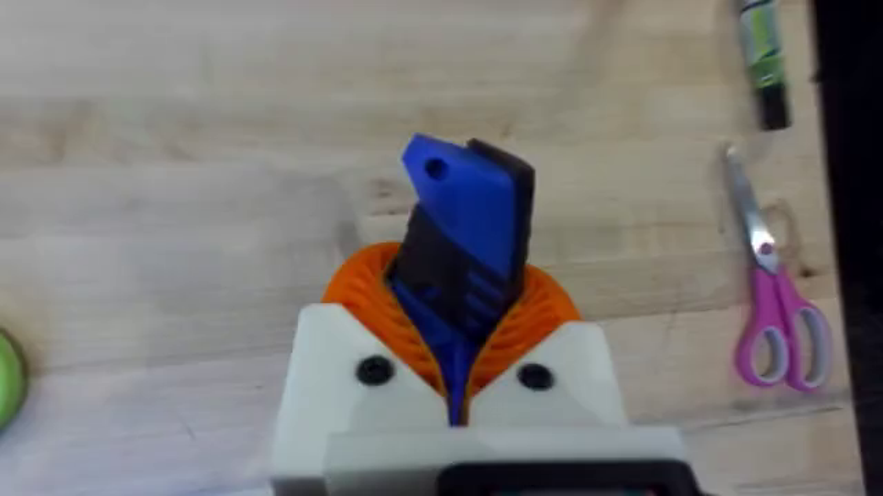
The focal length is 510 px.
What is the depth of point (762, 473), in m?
0.393
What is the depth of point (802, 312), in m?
0.405
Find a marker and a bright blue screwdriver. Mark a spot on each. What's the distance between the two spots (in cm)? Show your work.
Marker: at (759, 55), depth ≈ 41.2 cm
Bright blue screwdriver: at (467, 226), depth ≈ 17.0 cm
Gap in the image plane ≈ 28.9 cm
Depth gap = 41.2 - 17.0 = 24.2 cm
Distance = √(gap in the image plane² + depth gap²) = √(28.9² + 24.2²) = 37.7 cm
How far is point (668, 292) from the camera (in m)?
0.397
